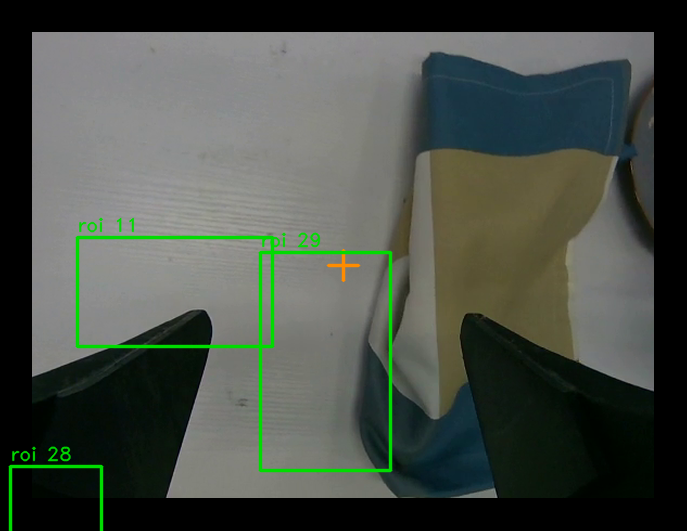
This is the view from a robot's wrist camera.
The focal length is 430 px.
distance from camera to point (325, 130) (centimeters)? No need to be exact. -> 33
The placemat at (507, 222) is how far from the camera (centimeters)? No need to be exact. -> 32
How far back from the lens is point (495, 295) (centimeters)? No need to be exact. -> 33
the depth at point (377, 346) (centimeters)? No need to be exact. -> 33
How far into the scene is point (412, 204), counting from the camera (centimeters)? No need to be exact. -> 32
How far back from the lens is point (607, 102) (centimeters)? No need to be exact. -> 34
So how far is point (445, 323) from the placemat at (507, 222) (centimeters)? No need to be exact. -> 9
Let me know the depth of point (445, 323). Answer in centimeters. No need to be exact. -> 30
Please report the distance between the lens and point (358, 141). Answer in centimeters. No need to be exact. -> 33
